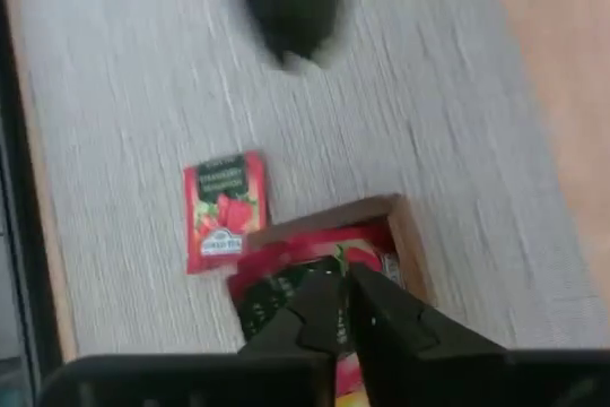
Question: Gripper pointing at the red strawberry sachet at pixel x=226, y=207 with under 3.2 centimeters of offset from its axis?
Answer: No.

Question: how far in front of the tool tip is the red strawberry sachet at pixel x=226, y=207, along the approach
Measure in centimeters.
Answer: Approximately 13.4 centimeters.

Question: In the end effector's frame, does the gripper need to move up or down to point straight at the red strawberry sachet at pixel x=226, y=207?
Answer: Down.

